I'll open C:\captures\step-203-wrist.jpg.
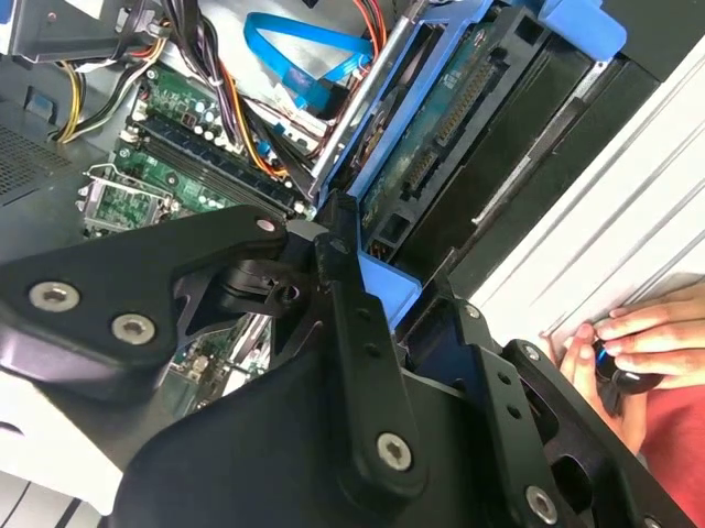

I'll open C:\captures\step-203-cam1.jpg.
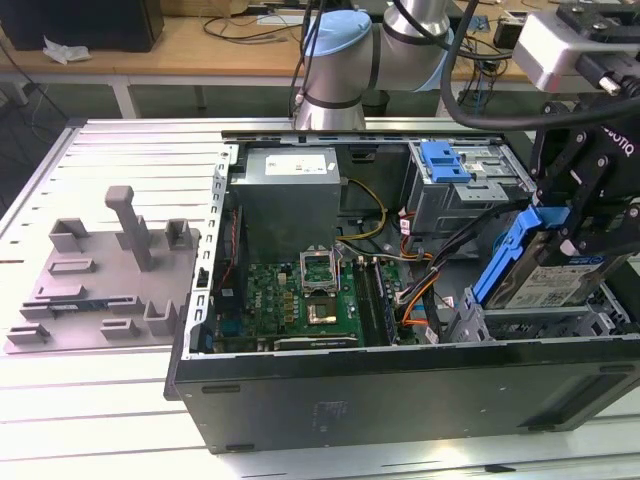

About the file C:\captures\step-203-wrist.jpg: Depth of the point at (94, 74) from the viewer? 13.7 inches
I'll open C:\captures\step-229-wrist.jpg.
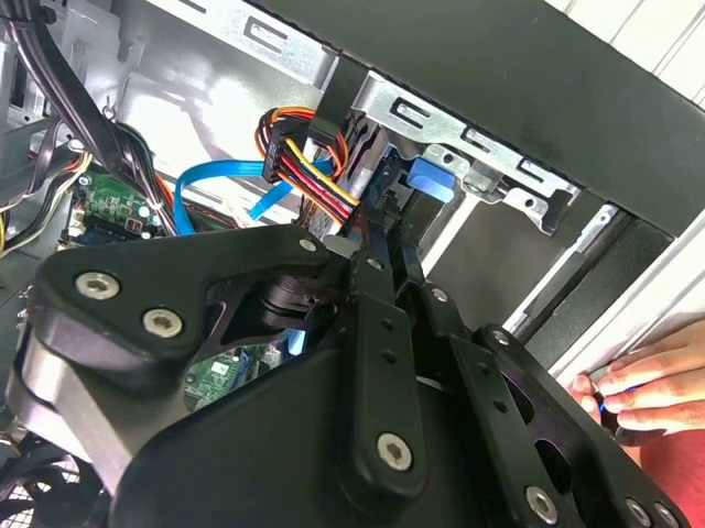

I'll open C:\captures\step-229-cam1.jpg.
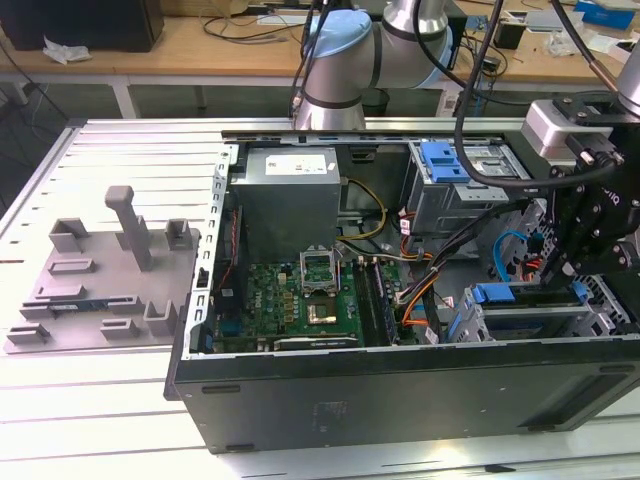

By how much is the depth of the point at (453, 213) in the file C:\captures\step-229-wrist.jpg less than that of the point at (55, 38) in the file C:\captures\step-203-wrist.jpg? 2.3 inches
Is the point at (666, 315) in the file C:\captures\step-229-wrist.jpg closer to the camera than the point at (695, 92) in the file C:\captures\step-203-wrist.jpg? No
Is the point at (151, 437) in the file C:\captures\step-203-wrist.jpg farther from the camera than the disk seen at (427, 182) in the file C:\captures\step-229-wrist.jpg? No
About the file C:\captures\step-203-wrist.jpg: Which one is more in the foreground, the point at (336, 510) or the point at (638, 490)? The point at (336, 510)
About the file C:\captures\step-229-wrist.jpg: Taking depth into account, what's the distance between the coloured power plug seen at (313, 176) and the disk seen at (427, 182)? 1.6 inches
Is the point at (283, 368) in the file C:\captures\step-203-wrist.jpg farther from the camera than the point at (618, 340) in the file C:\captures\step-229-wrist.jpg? No
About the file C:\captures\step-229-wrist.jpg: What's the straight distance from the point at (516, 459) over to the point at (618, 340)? 15.9 inches
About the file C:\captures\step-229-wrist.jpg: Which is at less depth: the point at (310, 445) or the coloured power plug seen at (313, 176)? The point at (310, 445)
